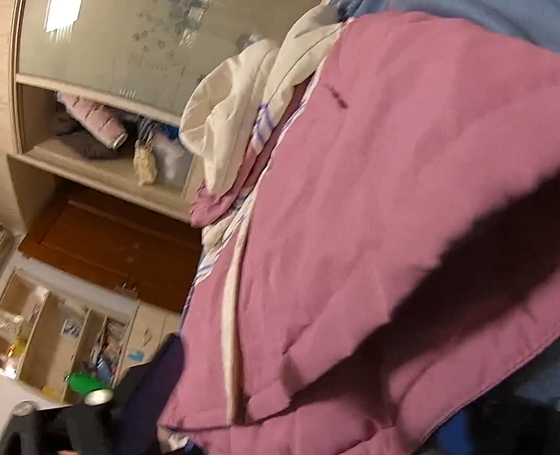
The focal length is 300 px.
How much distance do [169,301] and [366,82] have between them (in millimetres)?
2218

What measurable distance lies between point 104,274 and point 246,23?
1.95 metres

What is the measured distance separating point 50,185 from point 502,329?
2.92 meters

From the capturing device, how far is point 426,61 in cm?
8.0

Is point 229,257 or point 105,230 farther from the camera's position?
point 105,230

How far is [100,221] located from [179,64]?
5.739 ft

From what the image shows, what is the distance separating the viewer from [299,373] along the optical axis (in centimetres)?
10.3

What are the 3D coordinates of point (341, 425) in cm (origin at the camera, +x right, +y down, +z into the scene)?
(2.7, 8.7, 10.8)

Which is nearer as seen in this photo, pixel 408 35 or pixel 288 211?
pixel 408 35

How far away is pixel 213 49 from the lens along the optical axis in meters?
1.03

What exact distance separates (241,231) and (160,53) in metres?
1.13

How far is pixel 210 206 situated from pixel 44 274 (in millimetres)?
2225

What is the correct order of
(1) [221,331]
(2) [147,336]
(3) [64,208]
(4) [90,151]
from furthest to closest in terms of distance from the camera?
1. (3) [64,208]
2. (2) [147,336]
3. (4) [90,151]
4. (1) [221,331]

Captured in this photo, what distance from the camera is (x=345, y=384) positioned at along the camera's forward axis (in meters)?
0.11

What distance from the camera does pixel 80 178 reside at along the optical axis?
1.50 meters

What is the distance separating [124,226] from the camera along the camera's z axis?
2346mm

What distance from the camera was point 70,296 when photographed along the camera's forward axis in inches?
72.33

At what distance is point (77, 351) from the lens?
1.65m

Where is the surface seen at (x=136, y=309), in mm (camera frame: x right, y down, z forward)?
(-949, 516, 1750)

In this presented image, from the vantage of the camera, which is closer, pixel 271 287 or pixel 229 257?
pixel 271 287

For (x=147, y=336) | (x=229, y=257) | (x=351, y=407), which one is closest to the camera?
(x=351, y=407)

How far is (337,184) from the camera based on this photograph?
0.11 metres

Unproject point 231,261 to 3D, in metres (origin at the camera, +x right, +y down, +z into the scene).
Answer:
(-0.057, 0.039, 0.341)
